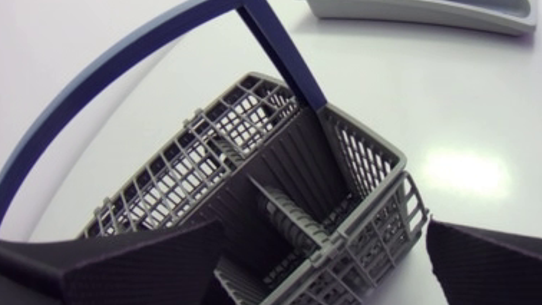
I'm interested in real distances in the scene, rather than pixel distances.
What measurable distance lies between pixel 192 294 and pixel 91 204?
1.484 feet

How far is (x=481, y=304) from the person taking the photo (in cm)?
6.3

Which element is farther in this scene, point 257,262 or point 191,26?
point 257,262

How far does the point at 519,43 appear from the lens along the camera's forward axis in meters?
0.296

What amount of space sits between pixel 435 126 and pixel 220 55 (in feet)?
1.290

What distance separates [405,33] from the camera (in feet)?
1.278

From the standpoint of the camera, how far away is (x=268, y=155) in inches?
7.57

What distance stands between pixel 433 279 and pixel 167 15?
237 mm

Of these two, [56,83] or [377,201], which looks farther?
[56,83]

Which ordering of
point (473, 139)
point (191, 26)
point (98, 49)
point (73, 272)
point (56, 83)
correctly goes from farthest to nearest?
point (98, 49), point (56, 83), point (473, 139), point (191, 26), point (73, 272)

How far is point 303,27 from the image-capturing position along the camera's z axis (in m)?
0.498

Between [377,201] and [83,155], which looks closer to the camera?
[377,201]

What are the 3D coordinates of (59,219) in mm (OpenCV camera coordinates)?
(-375, 117, 474)

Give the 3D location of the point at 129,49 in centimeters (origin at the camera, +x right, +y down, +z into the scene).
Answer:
(-5.5, -3.8, 11.1)

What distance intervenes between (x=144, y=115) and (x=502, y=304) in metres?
0.564

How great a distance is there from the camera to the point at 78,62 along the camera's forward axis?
0.543 metres

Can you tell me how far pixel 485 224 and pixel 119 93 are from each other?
0.668 metres

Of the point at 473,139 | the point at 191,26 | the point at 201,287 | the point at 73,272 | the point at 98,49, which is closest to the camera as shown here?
the point at 73,272

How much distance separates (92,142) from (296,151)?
0.527 metres

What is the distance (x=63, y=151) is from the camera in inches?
21.86

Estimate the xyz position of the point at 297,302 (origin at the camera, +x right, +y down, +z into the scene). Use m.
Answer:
(0.011, 0.075, 0.149)

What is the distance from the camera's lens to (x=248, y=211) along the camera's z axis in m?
0.205

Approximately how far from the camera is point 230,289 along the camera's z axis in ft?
0.515
